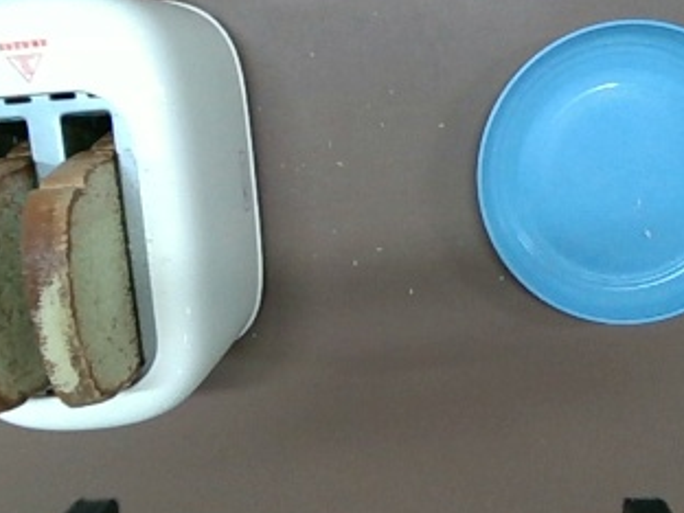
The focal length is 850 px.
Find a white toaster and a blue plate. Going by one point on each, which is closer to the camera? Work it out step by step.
White toaster: at (194, 143), depth: about 43.3 cm
Blue plate: at (630, 169), depth: about 56.4 cm
Compare the depths: 43.3 < 56.4
Answer: white toaster
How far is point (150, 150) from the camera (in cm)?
41.0
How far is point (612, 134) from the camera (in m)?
0.561
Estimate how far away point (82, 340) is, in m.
0.358
